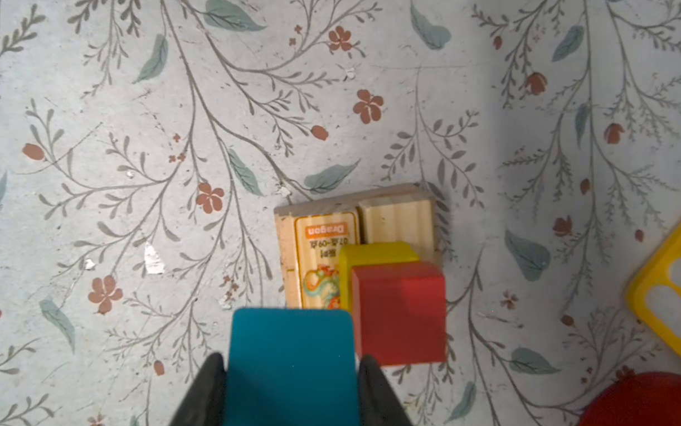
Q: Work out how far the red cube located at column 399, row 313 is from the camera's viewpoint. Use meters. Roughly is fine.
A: 0.14 m or so.
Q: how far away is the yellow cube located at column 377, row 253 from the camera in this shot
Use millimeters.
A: Approximately 156 mm.
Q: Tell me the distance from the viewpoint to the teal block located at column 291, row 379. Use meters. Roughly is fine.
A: Its depth is about 0.09 m.
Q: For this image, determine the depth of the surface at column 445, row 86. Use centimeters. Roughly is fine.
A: Somewhere near 20 cm.
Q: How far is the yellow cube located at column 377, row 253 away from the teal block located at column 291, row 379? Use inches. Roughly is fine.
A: Just about 3 in.
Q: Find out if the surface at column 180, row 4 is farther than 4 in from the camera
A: yes
